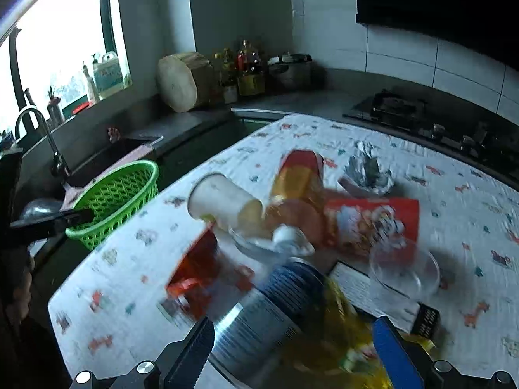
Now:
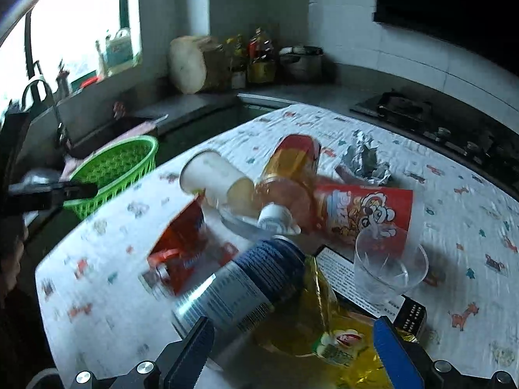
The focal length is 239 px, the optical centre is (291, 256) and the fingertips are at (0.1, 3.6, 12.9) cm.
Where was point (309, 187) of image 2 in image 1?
[318, 204]
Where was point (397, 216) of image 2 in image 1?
[406, 228]
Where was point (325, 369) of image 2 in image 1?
[351, 380]
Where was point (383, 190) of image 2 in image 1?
[389, 202]
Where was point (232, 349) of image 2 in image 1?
[264, 371]
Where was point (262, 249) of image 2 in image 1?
[283, 275]
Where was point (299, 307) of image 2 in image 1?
[324, 327]
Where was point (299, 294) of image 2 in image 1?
[322, 314]
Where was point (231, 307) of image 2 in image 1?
[260, 333]
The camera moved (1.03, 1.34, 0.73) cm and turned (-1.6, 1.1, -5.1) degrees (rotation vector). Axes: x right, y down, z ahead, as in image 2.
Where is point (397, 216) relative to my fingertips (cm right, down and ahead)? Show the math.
Match in image 1: (406, 228)
Lens distortion: significant, but it mostly cancels in the depth
Corrected for the turn = (406, 228) rotated by (1.6, -1.1, 5.1) degrees = (403, 232)
Parallax in y = 232 - 216 = 16 px
Pixels from centre = 232 - 256 = -24 px
Depth = (focal length * move down - pixels from centre * move ahead) / parallax = (239 * 1.34 - (-24) * 0.73) / 16 = (320.26 - (-17.52)) / 16 = 337.78 / 16 = 21.1 cm
Right of the camera: about 10.1 cm
Down from the camera: about -3.8 cm
Offset = (right, down, depth) - fingertips = (10.1, -3.8, 21.1) - (0.1, 3.6, 12.9) = (10.0, -7.4, 8.2) cm
Between the fingers? no
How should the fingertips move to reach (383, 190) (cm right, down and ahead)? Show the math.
Match in image 1: (389, 202)
Lens distortion: too large to triangulate
Depth by eye: about 22.1 cm
Right of the camera: about 9.2 cm
Down from the camera: about -6.6 cm
Offset = (right, down, depth) - fingertips = (9.2, -6.6, 22.1) - (0.1, 3.6, 12.9) = (9.1, -10.2, 9.2) cm
Between the fingers? no
